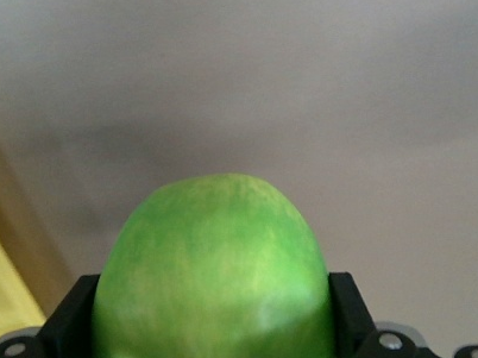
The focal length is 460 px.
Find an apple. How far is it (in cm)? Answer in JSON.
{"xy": [213, 300], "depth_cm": 12.1}
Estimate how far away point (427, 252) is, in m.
0.36
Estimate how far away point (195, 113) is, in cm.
30.9
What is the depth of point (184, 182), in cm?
16.6
